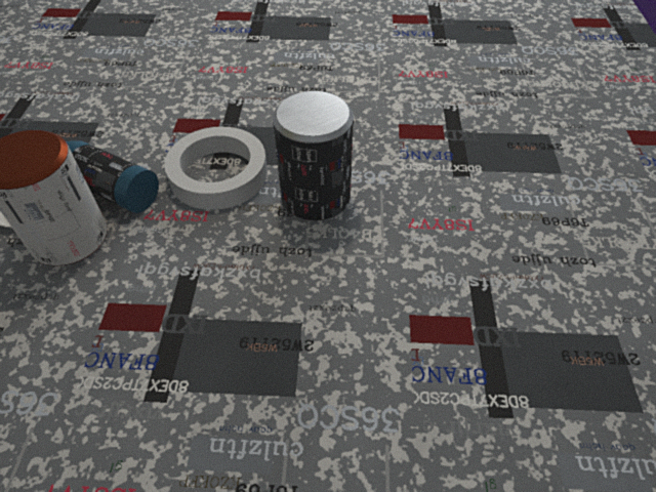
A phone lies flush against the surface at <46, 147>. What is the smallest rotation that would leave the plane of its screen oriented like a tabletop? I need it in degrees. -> 0
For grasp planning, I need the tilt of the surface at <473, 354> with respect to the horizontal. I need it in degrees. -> 0
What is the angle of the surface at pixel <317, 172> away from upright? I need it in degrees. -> 0
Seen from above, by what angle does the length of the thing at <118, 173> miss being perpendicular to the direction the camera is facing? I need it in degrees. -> 29
